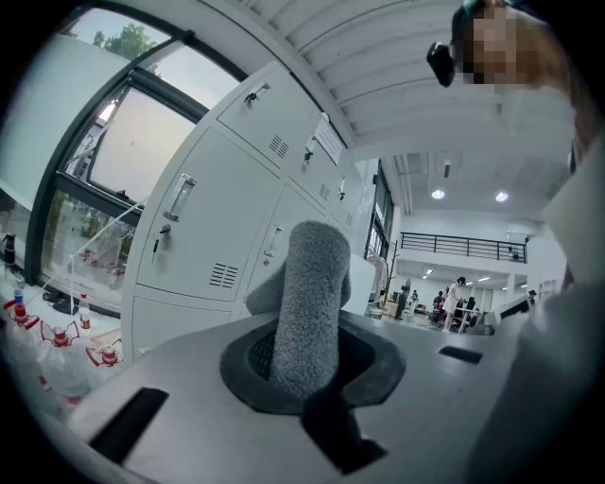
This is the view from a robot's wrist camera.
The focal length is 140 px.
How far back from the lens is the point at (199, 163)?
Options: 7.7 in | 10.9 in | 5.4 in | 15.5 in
10.9 in
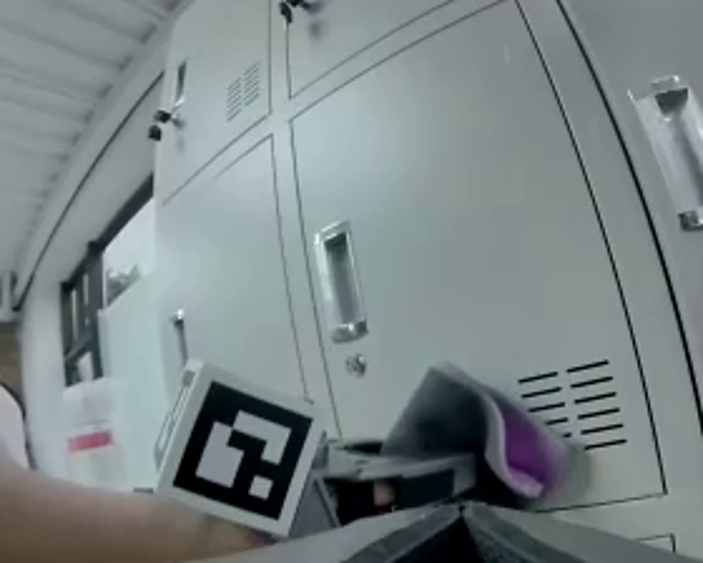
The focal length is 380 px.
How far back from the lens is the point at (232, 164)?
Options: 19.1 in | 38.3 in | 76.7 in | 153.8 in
19.1 in
